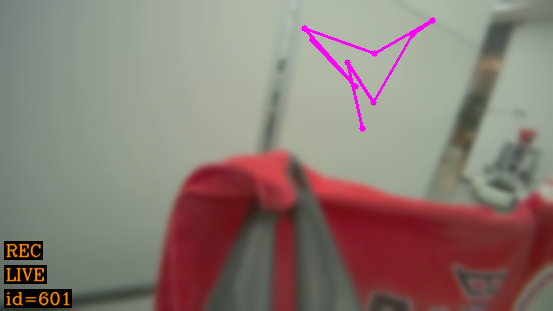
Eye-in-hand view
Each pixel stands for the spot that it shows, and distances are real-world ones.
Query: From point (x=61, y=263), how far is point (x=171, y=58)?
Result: 28.4 inches.
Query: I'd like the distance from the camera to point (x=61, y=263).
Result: 24.1 inches.
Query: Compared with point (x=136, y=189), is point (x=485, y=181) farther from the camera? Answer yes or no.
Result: Yes.
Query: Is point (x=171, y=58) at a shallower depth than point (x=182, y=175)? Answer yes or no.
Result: Yes.
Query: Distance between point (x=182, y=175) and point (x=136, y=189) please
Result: 5.5 inches.
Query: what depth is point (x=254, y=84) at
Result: 27.6 inches.
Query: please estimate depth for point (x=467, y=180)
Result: 140.7 inches.
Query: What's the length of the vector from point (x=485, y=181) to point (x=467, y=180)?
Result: 32.5 inches.
